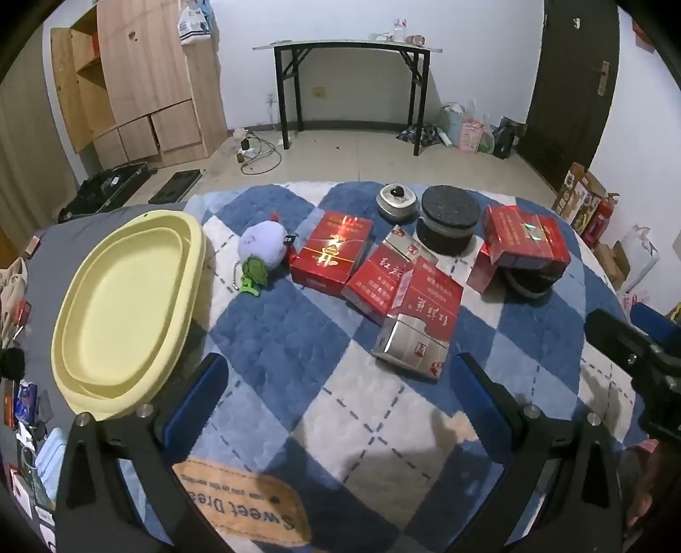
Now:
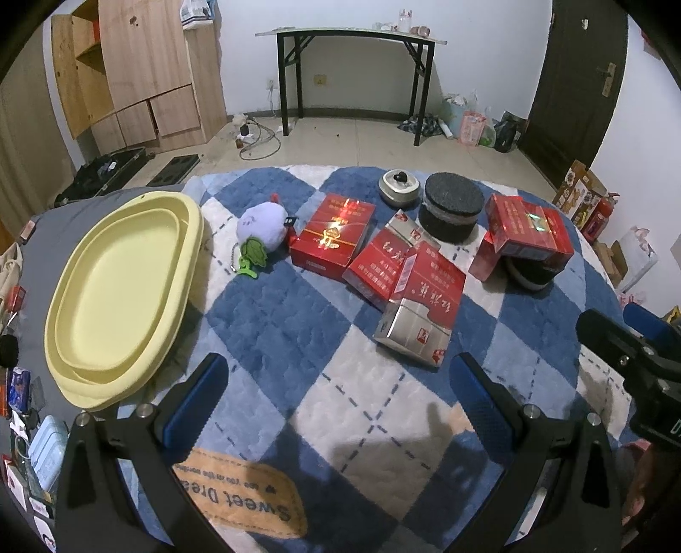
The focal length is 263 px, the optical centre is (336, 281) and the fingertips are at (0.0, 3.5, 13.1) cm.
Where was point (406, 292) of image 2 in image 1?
[403, 307]
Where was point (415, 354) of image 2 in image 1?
[413, 368]
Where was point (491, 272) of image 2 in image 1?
[488, 283]
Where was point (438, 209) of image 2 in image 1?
[434, 223]
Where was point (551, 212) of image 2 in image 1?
[548, 220]
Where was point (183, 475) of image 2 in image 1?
[189, 486]
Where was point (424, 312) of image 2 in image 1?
[421, 326]
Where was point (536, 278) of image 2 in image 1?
[535, 287]
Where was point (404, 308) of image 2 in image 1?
[402, 323]
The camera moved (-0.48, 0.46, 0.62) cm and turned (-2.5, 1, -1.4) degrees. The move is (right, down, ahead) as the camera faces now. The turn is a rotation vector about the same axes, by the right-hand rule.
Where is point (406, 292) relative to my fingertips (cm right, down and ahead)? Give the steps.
Same point in image 1: (403, 307)
Lens distortion: small
Without the rotation = (403, 307) rotated by (2.5, -1, 1.4) degrees = (397, 297)
Disparity in x = 397 - 406 = -9 px, too small to triangulate
Depth ≈ 19.4 cm
Right of the camera = (x - centre x) · depth / focal length = (406 - 336) · 19.4 / 263 = 5.2 cm
Down from the camera = (y - centre y) · depth / focal length = (292 - 281) · 19.4 / 263 = 0.8 cm
Offset = (right, down, depth) - fingertips = (5.2, 0.8, 19.4) - (0.0, 3.5, 13.1) = (5.2, -2.7, 6.3) cm
Between the fingers? no
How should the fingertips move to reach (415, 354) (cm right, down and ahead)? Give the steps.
Same point in image 1: (413, 368)
Lens distortion: too large to triangulate
Depth ≈ 18.7 cm
Right of the camera ≈ 6.0 cm
Down from the camera ≈ 5.5 cm
Offset = (right, down, depth) - fingertips = (6.0, 5.5, 18.7) - (0.0, 3.5, 13.1) = (6.0, 2.0, 5.6) cm
Between the fingers? no
